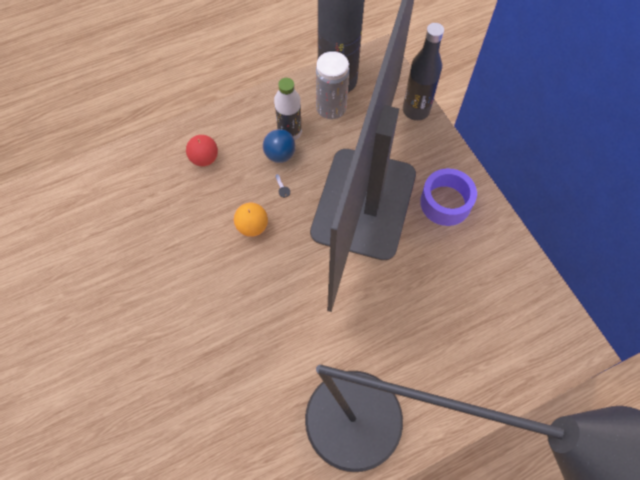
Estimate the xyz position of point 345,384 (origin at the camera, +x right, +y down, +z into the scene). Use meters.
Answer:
(0.043, 0.245, 1.024)

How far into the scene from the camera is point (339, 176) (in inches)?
47.41

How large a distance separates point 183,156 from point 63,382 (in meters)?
0.49

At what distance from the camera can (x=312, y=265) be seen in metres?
1.14

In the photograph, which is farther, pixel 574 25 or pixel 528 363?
pixel 574 25

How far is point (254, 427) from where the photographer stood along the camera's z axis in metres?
1.01

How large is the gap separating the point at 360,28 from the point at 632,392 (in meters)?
1.37

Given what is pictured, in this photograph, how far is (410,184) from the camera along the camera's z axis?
1.20m

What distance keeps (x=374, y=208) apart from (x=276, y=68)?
1336 millimetres

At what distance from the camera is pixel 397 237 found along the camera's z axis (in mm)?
1148

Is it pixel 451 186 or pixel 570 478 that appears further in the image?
pixel 451 186

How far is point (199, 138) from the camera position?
1.18 metres

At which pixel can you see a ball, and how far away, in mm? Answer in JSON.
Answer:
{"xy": [279, 146], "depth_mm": 1173}

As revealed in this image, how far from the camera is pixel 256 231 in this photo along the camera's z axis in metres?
1.12

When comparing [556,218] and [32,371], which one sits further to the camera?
[556,218]

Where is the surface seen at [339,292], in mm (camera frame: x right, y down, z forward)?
(36, 97, 1112)

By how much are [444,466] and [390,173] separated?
946 millimetres

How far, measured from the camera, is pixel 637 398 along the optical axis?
5.875ft
